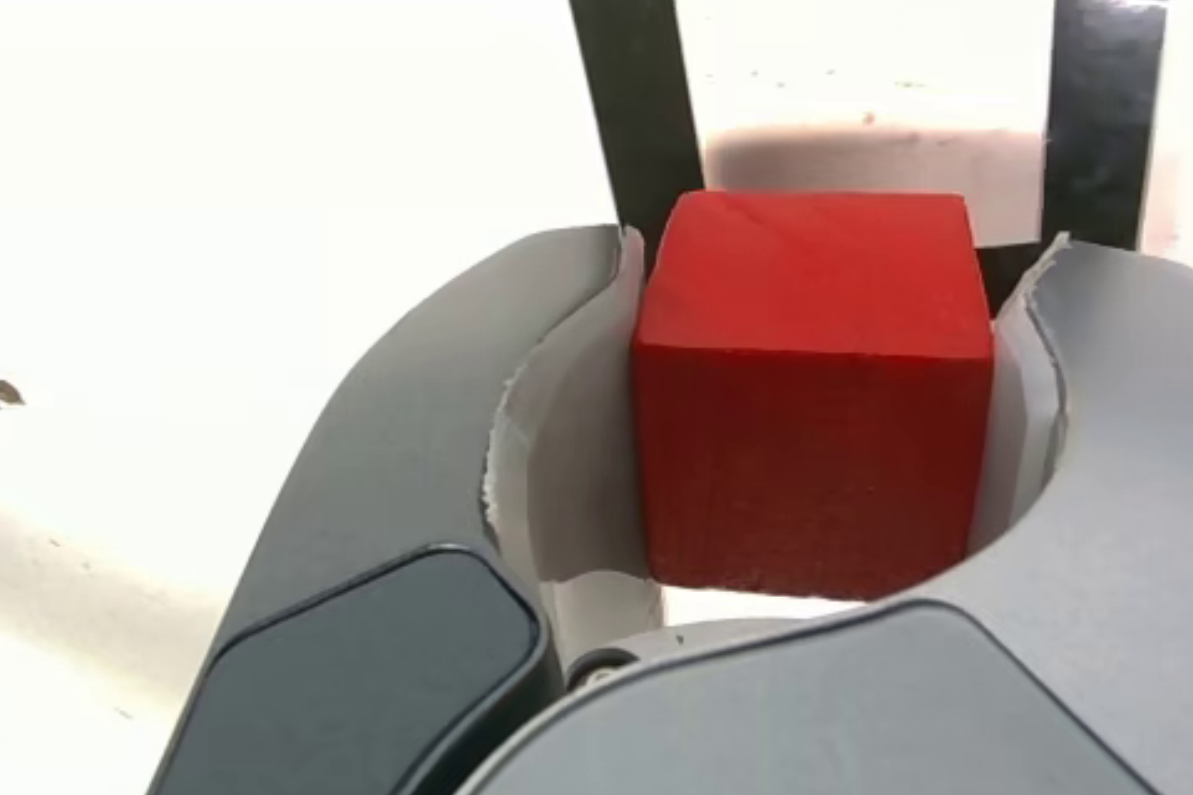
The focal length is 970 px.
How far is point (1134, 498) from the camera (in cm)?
6.9
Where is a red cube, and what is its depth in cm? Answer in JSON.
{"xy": [876, 428], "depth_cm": 10.9}
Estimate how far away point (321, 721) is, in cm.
6.4
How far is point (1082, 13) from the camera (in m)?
0.159
